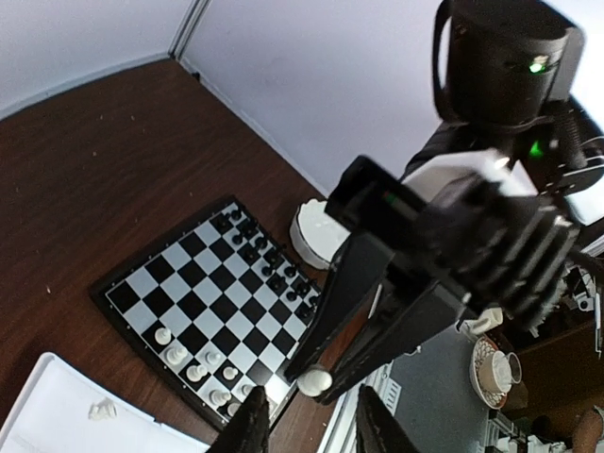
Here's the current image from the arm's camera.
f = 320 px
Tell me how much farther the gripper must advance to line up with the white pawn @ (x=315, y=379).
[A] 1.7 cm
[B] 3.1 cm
B
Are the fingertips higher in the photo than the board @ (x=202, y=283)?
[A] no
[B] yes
A
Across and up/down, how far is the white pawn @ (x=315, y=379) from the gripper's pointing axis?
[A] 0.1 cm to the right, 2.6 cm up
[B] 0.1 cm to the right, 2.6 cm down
B
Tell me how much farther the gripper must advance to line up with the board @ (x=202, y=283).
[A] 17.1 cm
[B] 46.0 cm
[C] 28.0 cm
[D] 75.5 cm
C
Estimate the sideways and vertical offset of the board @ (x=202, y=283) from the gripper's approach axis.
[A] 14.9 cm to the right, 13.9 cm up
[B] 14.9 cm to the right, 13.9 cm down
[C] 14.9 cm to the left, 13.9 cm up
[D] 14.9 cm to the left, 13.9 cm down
D
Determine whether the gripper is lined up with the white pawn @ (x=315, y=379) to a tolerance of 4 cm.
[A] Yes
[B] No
A
